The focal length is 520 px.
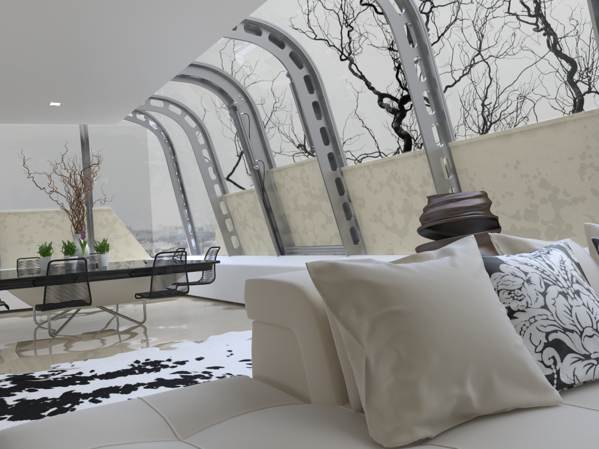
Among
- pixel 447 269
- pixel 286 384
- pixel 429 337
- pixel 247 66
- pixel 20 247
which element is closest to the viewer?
pixel 429 337

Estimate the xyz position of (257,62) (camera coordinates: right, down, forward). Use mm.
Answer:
(-511, -1955, 6247)

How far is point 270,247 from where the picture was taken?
780 centimetres

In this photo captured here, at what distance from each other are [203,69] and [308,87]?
1615 millimetres

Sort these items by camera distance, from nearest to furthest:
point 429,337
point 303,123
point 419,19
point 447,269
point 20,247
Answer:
point 429,337, point 447,269, point 419,19, point 303,123, point 20,247

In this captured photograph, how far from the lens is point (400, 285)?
4.73ft

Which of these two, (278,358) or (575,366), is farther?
(278,358)

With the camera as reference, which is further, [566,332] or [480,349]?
[566,332]

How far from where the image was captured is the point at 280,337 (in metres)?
1.88

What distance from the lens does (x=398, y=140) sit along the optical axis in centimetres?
515

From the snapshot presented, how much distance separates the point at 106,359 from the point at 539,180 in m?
3.92

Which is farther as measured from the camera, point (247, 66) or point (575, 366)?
point (247, 66)

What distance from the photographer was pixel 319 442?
129 cm

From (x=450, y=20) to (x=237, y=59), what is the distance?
2.89 metres

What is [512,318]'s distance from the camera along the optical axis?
5.29 feet

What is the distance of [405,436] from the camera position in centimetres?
127

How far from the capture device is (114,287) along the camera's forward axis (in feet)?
19.2

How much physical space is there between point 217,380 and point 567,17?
335 cm

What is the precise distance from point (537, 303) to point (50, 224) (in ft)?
30.0

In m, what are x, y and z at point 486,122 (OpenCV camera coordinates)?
(1.55, -0.85, 4.31)

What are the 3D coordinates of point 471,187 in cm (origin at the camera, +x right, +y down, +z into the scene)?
(151, -33, 455)

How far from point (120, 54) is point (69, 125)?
4.22 m

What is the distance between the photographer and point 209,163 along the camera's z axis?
8.37m
